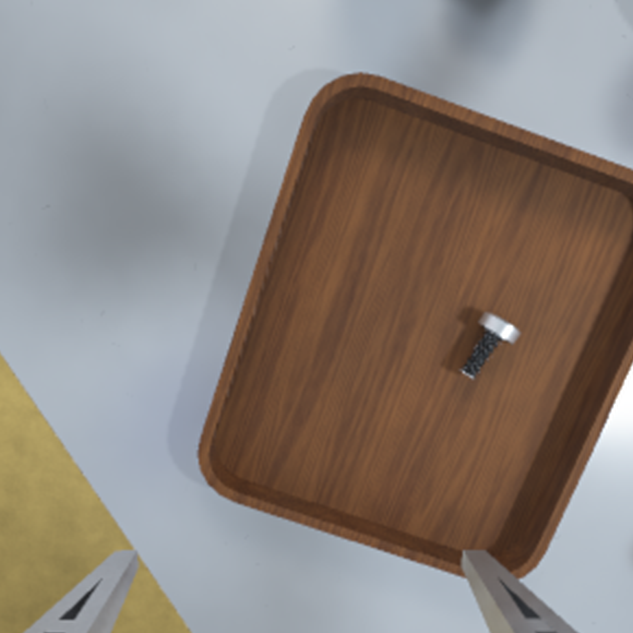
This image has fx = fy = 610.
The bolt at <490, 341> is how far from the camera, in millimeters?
Roughly 342 mm from the viewpoint.
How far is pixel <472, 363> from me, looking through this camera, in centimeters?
About 34.5 cm.
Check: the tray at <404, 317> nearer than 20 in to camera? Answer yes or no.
yes
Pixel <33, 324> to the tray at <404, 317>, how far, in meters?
Around 0.217 m, point to point.
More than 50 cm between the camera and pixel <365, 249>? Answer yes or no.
no
